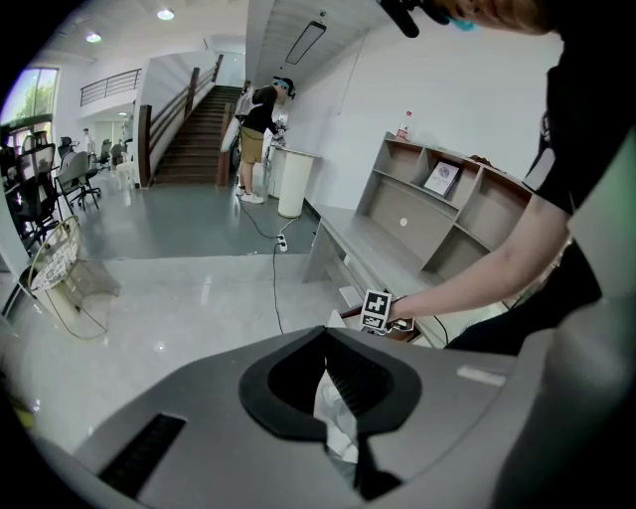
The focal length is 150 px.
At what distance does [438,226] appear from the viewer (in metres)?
0.69

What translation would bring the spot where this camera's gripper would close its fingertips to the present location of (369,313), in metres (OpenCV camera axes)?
(0.116, 0.101, 0.249)

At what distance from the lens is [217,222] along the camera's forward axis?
4.135 feet

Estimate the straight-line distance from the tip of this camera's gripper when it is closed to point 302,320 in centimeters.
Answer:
108.4

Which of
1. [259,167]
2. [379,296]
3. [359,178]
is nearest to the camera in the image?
[379,296]

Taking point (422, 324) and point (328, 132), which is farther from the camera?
point (328, 132)

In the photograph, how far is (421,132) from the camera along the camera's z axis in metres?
0.62

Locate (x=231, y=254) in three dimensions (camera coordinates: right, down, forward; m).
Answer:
(-0.655, 0.012, 1.000)

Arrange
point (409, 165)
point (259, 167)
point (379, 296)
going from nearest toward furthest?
1. point (379, 296)
2. point (409, 165)
3. point (259, 167)

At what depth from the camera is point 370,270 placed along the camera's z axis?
0.58m

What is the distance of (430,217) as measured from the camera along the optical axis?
28.73 inches

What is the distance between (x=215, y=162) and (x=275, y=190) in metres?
1.38

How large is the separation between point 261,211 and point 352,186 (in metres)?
1.06

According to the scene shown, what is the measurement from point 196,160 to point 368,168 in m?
2.90

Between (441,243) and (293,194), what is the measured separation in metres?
1.47

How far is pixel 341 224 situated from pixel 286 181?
3.436ft

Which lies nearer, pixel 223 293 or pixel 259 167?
pixel 223 293

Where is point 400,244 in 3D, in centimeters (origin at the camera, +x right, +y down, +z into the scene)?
(50.4, -5.8, 87.9)

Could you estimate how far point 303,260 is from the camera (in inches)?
51.07

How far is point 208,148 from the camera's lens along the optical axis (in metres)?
2.08

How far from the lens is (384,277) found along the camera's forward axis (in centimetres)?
53.9

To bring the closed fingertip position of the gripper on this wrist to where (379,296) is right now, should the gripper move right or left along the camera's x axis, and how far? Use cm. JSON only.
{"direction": "right", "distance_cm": 14.6}

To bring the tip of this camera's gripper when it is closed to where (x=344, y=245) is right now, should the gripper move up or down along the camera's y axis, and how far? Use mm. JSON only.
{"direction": "up", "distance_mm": 96}

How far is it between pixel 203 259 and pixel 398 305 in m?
1.18

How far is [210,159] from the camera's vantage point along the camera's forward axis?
2068 millimetres

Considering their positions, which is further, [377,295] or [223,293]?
[223,293]

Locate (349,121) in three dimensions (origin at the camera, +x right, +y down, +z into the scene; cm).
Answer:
(29.4, -136.3, 124.6)
